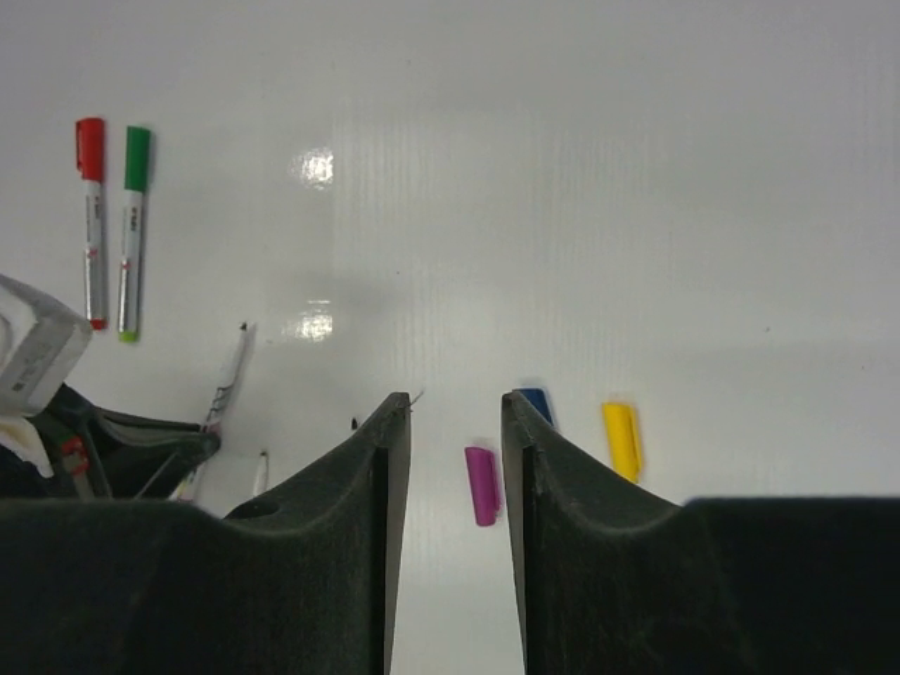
Prompt: side-to-side offset of the purple cap at x=480, y=460 from fingertips
Answer in millimeters. Return JSON. Count left as positive.
Response: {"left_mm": -12}

Prompt: side-to-side offset of the green cap at x=138, y=137 from fingertips
Answer in millimeters. Return JSON. Positive means left.
Response: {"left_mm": 205}

Prompt: side-to-side offset of the red-capped pen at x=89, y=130 from fingertips
Answer in millimeters. Return JSON. Use signs: + is left.
Response: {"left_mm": 244}

Prompt: side-to-side offset of the yellow cap at x=620, y=418 from fingertips
Answer in millimeters. Return JSON. Use signs: + is left.
Response: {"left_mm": -79}

Prompt: Estimate how much forward motion is left before the fingertips come level with the purple cap at x=480, y=460. Answer in millimeters. Return JSON.
Response: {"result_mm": 53}

Prompt: Looking down the gripper's axis, how far ahead of the tips is the green cap at x=138, y=137 (millimeters)? Return JSON.
Response: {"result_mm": 243}

Prompt: Question for the scene: gripper goes 100 millimeters ahead in its facing direction — is the yellow cap at x=620, y=418 still beyond it? Return JSON.
Response: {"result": false}

Prompt: How far must I push the gripper forward so the fingertips line up with the red-capped pen (millimeters)? Return JSON.
Response: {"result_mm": 257}

